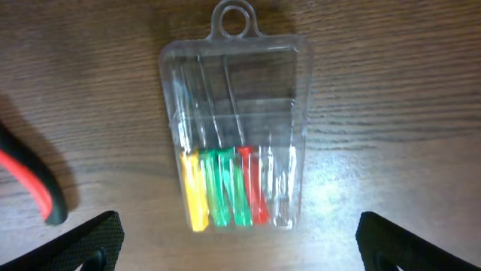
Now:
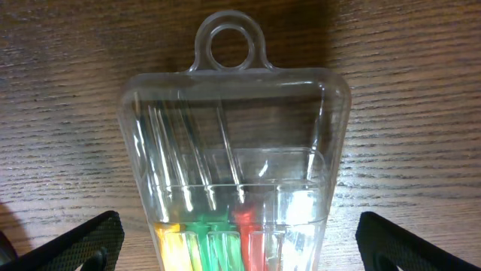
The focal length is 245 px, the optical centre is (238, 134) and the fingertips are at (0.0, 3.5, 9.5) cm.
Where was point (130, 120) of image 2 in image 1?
[167, 74]
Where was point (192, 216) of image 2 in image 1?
[207, 150]
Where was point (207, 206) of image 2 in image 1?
[217, 142]
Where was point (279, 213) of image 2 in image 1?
[271, 139]
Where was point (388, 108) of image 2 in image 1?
[344, 68]
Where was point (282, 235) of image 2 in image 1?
[274, 155]
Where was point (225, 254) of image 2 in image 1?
[231, 175]
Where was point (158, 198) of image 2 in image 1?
[184, 130]
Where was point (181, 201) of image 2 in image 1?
[199, 135]
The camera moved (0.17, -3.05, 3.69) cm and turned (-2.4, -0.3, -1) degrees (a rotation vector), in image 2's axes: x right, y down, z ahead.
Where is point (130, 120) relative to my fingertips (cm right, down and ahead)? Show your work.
Same point in image 1: (167, 74)
Lens distortion: small
Corrected for the turn = (167, 74) rotated by (2.4, 0.3, 1) degrees = (169, 62)
Shift in y = 62 - 120 = -58 px
Pixels from centre = 62 - 134 = -72 px
Depth = (focal length × move down - pixels from centre × move ahead) / shift = (245 × (-3.05) - (-72) × 3.69) / (-58) = (-747.25 - (-265.68)) / (-58) = -481.57 / (-58) = 8.3 cm
Right of the camera = (x - centre x) × depth / focal length = (130 - 238) × 8.3 / 245 = -3.7 cm
Down from the camera = (y - centre y) × depth / focal length = (120 - 134) × 8.3 / 245 = -0.5 cm
From the fingertips = (right, down, depth) - fingertips = (-3.7, -0.5, 8.3) - (0.0, 3.5, 9.5) = (-3.7, -4.0, -1.2) cm
Between the fingers? no
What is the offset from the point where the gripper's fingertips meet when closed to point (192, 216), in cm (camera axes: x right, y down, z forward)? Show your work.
Same point in image 1: (207, 150)
Lens distortion: small
Corrected for the turn = (207, 150) rotated by (2.4, 0.3, 1) degrees = (208, 139)
Shift in y = 139 - 216 = -77 px
Pixels from centre = 139 - 134 = 5 px
Depth = (focal length × move down - pixels from centre × move ahead) / shift = (245 × (-3.05) - 5 × 3.69) / (-77) = (-747.25 - 18.45) / (-77) = -765.7 / (-77) = 9.9 cm
Right of the camera = (x - centre x) × depth / focal length = (192 - 238) × 9.9 / 245 = -1.9 cm
Down from the camera = (y - centre y) × depth / focal length = (216 - 134) × 9.9 / 245 = 3.3 cm
From the fingertips = (right, down, depth) - fingertips = (-1.9, 3.3, 9.9) - (0.0, 3.5, 9.5) = (-1.9, -0.2, 0.4) cm
Between the fingers? yes
